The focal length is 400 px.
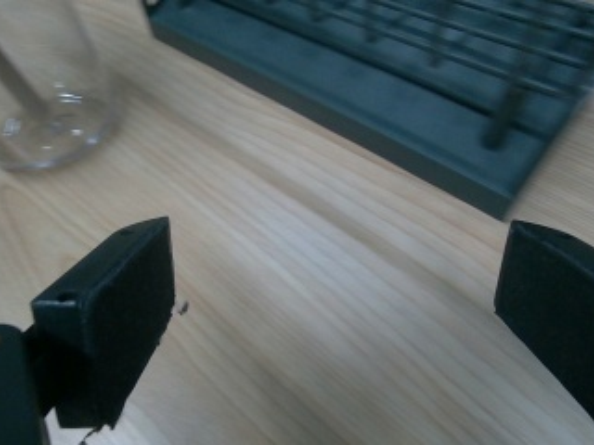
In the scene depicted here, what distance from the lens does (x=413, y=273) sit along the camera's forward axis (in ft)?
0.489

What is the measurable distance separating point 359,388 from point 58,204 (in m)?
0.148

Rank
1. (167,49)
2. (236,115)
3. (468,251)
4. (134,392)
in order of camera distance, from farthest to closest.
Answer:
(167,49), (236,115), (468,251), (134,392)

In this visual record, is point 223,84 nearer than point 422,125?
No

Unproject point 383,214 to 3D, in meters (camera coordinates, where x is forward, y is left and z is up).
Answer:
(0.165, -0.035, 0.003)

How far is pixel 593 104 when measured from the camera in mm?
194

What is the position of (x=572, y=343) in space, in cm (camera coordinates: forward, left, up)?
(7.4, -5.1, -2.2)

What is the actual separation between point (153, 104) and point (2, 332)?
175mm

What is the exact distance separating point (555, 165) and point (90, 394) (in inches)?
7.44

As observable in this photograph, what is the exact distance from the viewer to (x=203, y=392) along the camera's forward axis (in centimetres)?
12.8

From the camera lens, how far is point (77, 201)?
6.99 inches

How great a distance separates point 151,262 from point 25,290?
0.346ft

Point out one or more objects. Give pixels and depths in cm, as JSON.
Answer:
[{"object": "basket", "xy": [420, 102], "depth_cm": 17.9}]

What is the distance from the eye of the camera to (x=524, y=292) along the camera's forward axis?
85 millimetres

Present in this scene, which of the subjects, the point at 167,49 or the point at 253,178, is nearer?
the point at 253,178

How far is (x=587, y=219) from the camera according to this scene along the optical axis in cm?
15.7

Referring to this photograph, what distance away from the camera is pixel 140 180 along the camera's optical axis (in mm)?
183

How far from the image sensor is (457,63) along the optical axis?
183 mm
